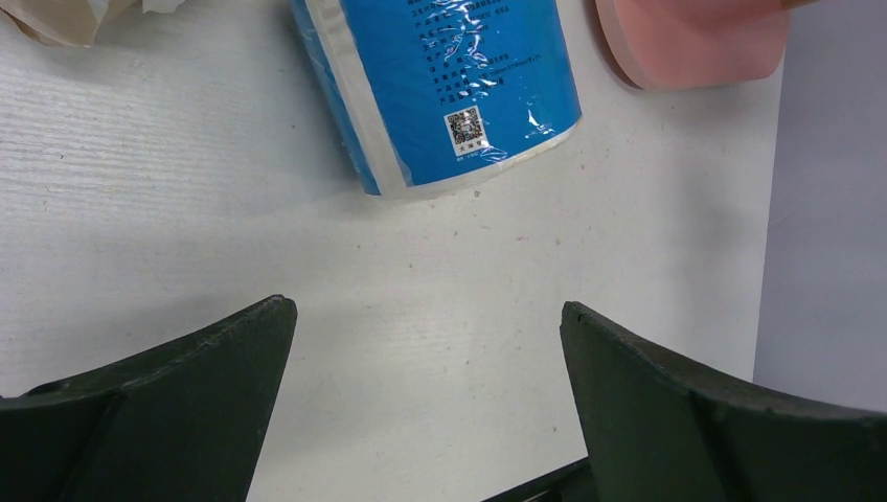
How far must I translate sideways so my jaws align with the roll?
right 0.6 cm
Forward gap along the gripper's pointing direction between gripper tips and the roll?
7.0 cm
